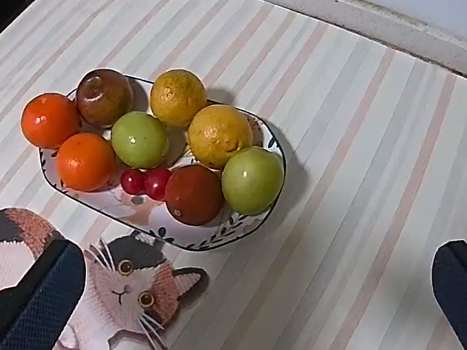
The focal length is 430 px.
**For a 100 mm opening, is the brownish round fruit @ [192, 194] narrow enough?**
yes

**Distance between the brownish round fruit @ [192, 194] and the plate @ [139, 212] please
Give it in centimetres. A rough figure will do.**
8

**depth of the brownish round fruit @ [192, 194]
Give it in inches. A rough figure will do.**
14

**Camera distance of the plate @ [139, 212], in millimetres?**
405

